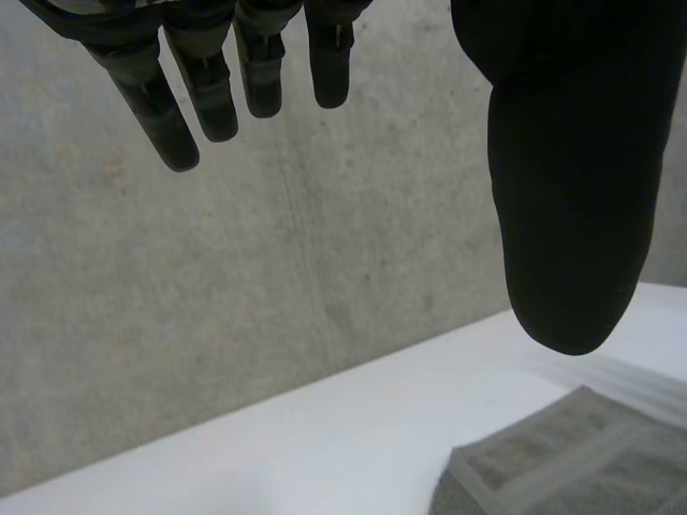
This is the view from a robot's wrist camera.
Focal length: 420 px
### Camera-to-surface at 56,413 range? In m, please. Number only.
0.598

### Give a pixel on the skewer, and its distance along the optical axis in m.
Not in view.

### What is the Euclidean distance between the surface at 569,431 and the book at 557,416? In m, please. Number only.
Book not visible.

